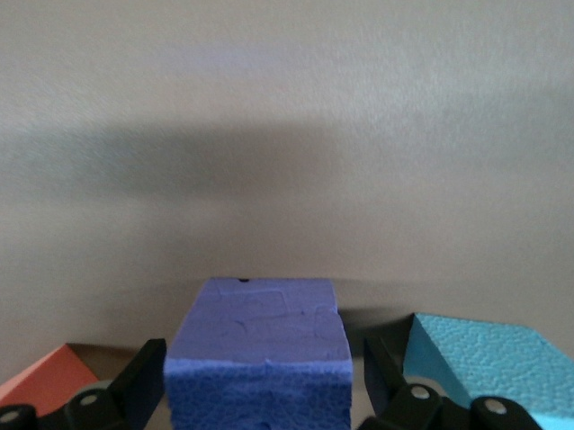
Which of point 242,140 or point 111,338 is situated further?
point 111,338

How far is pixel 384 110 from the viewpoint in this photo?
0.139m

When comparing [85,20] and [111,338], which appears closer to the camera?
[85,20]

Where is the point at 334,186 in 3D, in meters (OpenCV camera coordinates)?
(0.020, -0.012, 0.147)

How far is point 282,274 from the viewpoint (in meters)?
0.158

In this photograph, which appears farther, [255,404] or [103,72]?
[103,72]

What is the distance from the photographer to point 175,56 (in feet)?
0.448

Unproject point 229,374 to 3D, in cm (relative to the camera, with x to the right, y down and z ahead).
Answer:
(-1.8, 4.9, 10.6)

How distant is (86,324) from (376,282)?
140mm

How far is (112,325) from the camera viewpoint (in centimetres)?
16.7

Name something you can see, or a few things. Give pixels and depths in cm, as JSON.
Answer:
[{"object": "purple block", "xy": [258, 350], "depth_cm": 11.2}]

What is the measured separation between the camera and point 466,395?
11.5 centimetres

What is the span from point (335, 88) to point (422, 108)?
0.036m

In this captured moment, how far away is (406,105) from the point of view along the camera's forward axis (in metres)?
0.139

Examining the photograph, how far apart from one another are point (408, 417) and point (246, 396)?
4.8 cm

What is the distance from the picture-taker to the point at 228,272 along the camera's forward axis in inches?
6.23

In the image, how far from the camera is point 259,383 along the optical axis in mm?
107

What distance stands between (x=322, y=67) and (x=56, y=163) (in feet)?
0.389
